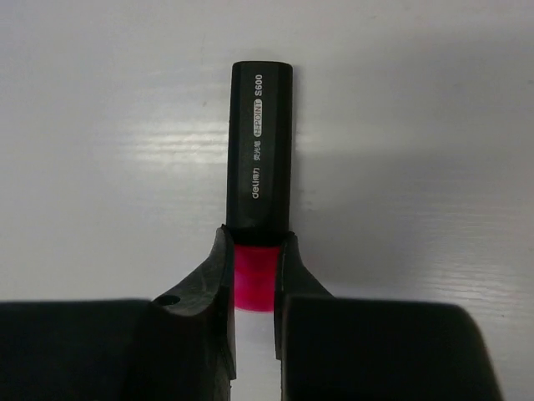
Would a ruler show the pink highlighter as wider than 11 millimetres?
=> yes
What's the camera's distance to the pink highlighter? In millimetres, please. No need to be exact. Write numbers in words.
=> one hundred thirty-two millimetres
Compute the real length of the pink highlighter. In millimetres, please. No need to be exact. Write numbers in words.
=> one hundred three millimetres
